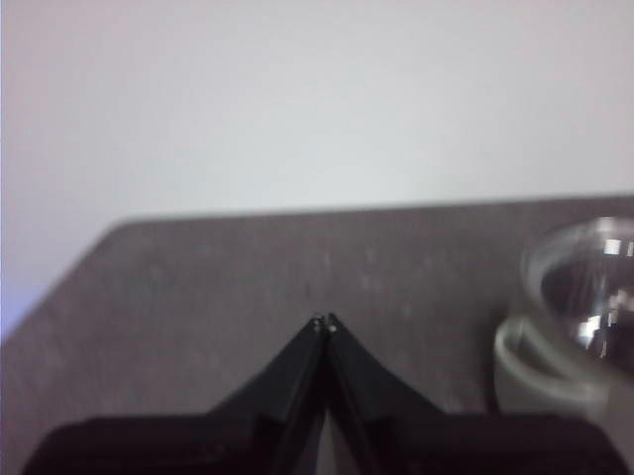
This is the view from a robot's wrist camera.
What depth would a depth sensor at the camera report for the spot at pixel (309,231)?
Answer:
Approx. 74.3cm.
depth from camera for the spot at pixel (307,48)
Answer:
Approx. 70.0cm.
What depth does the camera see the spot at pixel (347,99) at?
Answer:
Approx. 74.2cm.
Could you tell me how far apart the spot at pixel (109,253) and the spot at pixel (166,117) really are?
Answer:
Approx. 23.5cm.
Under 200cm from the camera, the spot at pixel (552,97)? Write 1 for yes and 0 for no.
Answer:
1
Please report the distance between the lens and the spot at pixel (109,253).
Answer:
Approx. 68.9cm.
